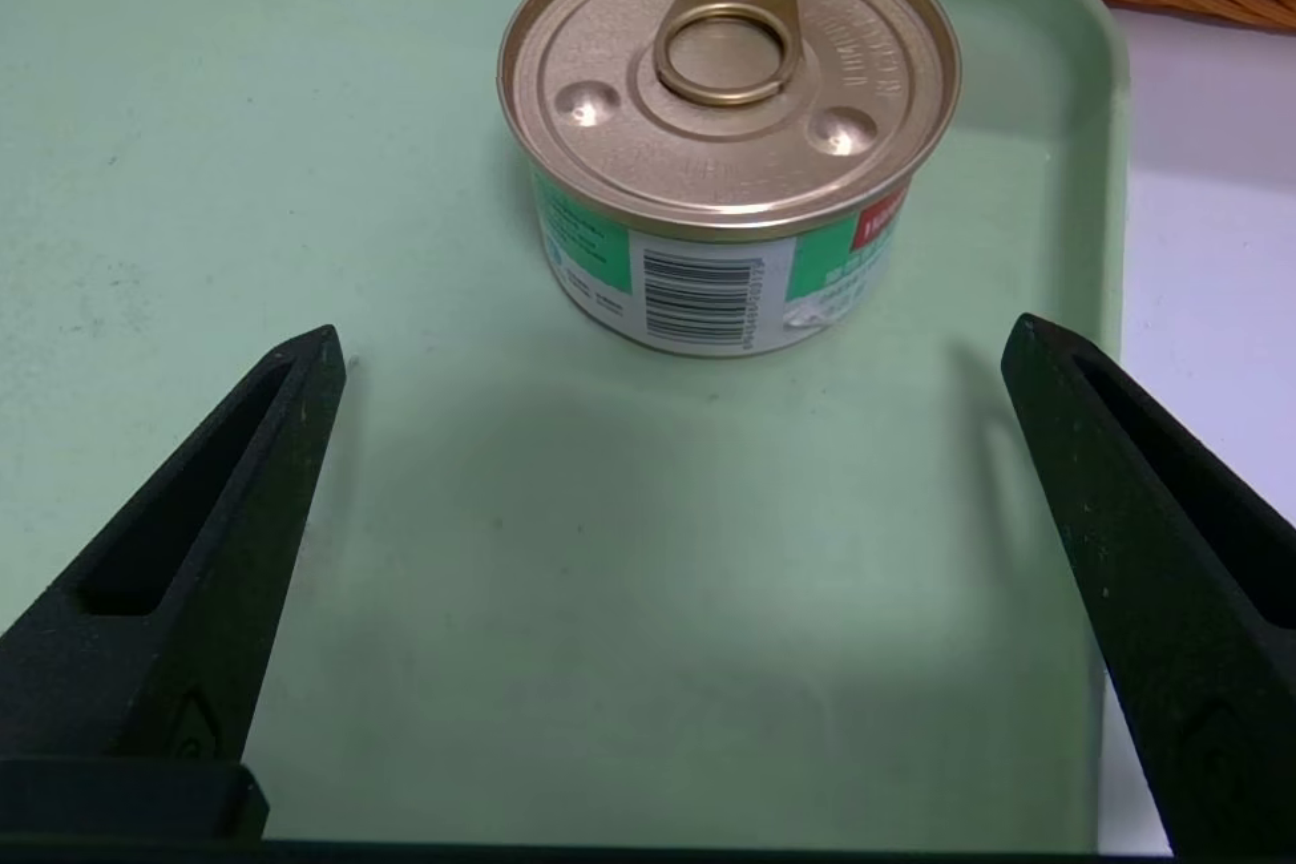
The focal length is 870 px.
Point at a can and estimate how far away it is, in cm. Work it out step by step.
Pixel: (731, 51)
Edges: (536, 190), (959, 65)
Apparent span = √((959 − 536)² + (190 − 65)²) = 441 px
Real span ≈ 6.1 cm
Depth = focal length × real span / apparent span = 870 × 6.1 / 441 = 12.0 cm
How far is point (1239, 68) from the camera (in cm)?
18.7
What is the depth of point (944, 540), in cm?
13.2
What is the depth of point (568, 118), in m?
0.119
